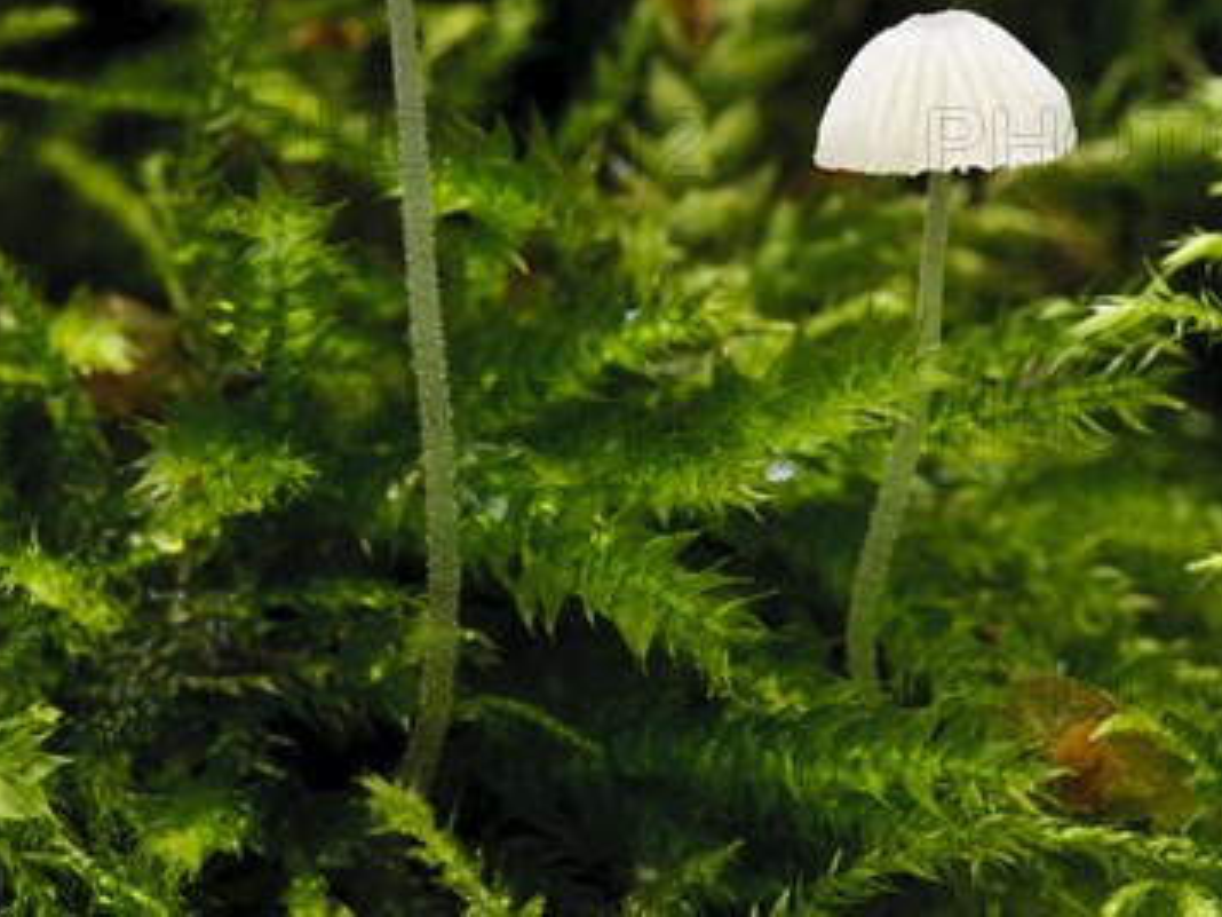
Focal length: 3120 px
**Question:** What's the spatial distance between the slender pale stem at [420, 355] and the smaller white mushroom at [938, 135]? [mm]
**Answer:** About 22 mm apart.

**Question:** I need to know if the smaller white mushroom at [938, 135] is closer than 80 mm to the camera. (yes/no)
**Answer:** no

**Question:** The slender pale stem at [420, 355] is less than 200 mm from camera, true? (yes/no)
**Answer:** yes

